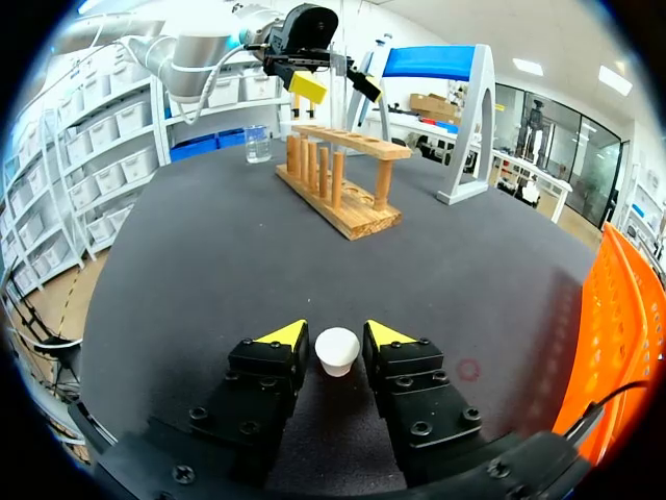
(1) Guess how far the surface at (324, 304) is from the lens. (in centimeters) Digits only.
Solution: 14.9
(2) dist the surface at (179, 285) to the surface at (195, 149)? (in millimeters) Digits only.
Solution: 1727
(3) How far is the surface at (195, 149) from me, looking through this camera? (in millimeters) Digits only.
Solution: 1345
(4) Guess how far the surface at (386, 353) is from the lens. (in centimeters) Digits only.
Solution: 8.0
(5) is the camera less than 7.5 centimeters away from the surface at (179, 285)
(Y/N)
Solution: N
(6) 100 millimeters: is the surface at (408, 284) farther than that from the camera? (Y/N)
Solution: Y
